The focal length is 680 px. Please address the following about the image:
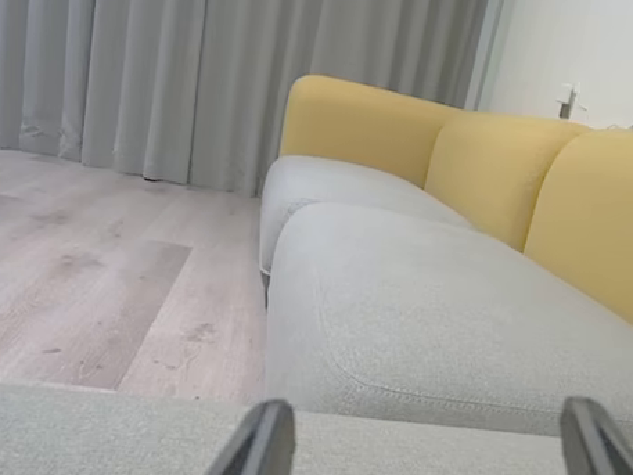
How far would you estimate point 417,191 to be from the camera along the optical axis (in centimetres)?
225.7

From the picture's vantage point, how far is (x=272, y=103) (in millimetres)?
3698

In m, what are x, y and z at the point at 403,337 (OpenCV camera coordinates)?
(0.094, 0.107, 0.727)

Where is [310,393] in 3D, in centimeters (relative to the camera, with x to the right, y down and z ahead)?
(-0.6, 15.9, 68.6)

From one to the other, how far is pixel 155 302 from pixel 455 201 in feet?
3.54

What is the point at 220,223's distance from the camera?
2937 millimetres

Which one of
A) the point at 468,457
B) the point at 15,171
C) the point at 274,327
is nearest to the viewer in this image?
the point at 468,457

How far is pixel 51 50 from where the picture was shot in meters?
3.62

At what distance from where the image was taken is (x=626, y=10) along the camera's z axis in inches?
82.06

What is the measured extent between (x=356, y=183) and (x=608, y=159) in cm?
85.8

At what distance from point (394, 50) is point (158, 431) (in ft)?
11.49

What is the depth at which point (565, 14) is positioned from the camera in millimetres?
2587

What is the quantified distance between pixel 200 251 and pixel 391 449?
2.03 meters

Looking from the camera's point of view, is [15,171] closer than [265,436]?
No

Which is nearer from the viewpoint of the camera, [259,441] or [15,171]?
[259,441]

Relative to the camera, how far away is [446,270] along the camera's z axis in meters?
1.04

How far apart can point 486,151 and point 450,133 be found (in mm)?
536

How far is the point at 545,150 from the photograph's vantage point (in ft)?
5.75

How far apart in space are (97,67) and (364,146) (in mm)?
1488

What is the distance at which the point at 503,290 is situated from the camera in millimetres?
980

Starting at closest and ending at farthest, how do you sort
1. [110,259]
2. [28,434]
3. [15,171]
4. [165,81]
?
[28,434] < [110,259] < [15,171] < [165,81]

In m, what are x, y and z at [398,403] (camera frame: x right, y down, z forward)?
(0.077, 0.156, 0.627)
